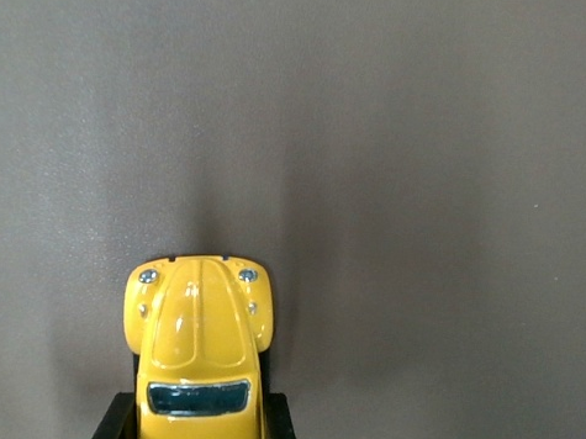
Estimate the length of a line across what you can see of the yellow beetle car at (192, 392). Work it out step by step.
True span ~ 3.5 cm
Edge pixels: (136, 392), (260, 392)
Apparent span = 260 - 136 = 124 px
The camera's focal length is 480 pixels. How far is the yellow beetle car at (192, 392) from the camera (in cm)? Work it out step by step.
Depth = focal length * true span / apparent span = 480 * 3.5 / 124 = 13.5 cm
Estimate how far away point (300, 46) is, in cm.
15.7
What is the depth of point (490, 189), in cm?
16.4
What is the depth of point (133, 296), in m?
0.142
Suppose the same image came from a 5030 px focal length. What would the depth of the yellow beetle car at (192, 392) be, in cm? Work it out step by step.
Depth = focal length * true span / apparent span = 5030 * 3.5 / 124 = 142.0 cm
